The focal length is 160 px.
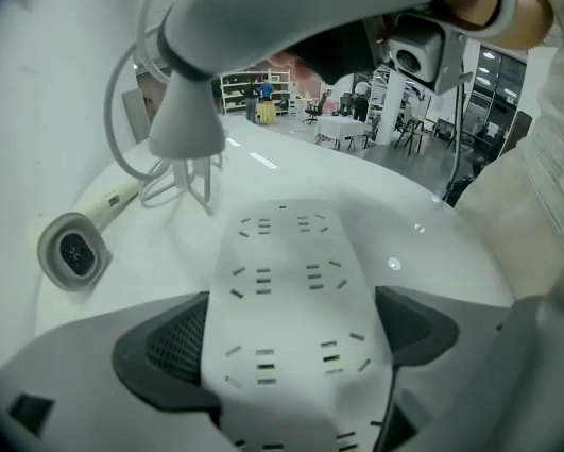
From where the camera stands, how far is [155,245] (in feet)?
0.48

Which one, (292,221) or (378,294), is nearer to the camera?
(378,294)

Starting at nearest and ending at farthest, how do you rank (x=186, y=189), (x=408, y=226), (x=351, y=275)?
1. (x=351, y=275)
2. (x=408, y=226)
3. (x=186, y=189)

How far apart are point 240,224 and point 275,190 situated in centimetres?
10.6

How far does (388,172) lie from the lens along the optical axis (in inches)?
9.82

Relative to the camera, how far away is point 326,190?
0.20 meters

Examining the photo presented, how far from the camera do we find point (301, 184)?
8.50 inches

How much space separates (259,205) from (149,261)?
0.12 metres

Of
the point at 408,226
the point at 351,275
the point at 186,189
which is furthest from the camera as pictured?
the point at 186,189

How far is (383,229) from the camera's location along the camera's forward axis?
6.04 inches

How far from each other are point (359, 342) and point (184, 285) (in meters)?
0.13

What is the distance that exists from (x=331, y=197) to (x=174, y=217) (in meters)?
0.20

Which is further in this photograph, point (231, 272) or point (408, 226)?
point (408, 226)

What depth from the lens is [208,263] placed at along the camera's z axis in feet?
0.44

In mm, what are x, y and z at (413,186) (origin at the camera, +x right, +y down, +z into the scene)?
(224, -65, 217)

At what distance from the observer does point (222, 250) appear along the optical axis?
0.10m

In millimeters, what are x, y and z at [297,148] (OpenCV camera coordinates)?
(33, -168, 321)

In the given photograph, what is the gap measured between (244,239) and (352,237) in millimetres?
102

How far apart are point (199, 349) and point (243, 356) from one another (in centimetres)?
3.0

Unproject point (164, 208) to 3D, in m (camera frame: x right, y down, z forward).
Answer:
(-0.155, -0.020, 0.187)

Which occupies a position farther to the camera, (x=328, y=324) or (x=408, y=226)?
(x=408, y=226)

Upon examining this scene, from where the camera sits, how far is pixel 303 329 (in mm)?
71

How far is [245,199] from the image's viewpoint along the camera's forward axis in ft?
0.63
